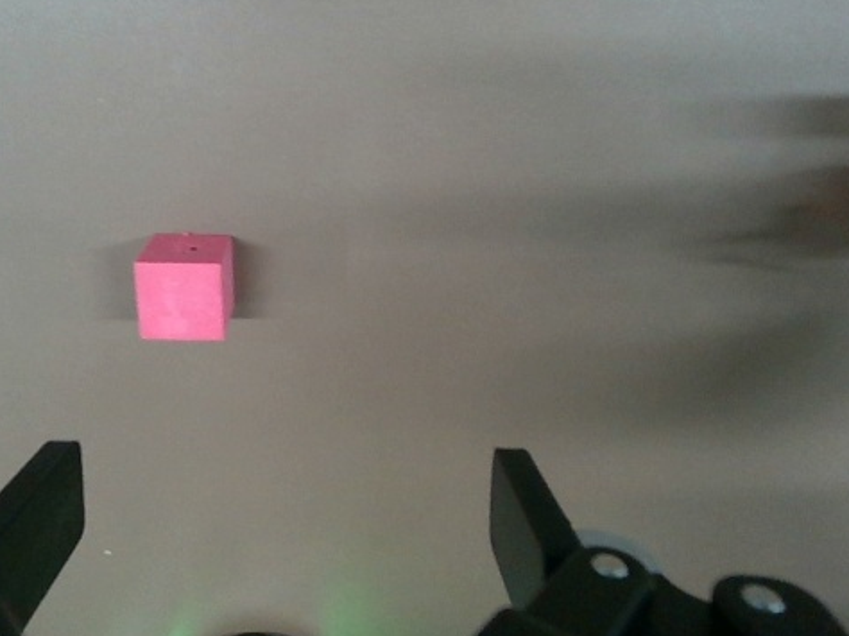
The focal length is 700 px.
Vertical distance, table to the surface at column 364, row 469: 0.00 m
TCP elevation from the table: 0.37 m
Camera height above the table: 0.50 m
